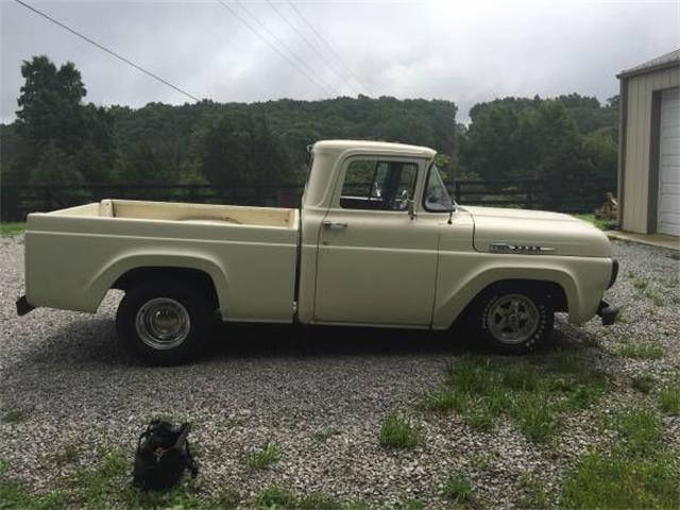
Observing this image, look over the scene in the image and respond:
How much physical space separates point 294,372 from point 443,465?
5.51 ft

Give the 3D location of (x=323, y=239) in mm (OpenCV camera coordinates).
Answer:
(-129, -121, 5168)

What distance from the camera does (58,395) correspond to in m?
4.54

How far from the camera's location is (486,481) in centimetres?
345

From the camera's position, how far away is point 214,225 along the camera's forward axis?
5.09 m

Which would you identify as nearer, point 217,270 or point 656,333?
point 217,270

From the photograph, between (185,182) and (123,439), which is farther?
(185,182)

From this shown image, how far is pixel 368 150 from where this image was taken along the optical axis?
538 cm

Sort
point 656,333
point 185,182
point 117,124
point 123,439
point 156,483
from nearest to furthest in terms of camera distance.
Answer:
1. point 156,483
2. point 123,439
3. point 656,333
4. point 185,182
5. point 117,124

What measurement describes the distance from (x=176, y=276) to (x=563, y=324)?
384 cm

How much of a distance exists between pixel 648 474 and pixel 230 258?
317 cm

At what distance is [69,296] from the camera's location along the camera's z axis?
508 centimetres

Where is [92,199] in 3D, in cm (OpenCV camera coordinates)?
(-830, -188, 2214)

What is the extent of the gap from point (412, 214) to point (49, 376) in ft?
10.0

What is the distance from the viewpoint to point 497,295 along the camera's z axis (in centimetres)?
538

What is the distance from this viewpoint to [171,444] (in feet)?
11.1

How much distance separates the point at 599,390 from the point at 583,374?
0.28 meters

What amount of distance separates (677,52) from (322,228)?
10046mm

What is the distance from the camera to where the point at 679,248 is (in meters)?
11.1

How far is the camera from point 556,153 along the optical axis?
34.4 meters

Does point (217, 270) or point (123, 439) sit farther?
point (217, 270)

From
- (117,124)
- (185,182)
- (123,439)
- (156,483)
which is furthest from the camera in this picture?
(117,124)

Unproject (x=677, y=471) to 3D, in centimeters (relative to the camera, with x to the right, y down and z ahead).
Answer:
(180, 115, 351)
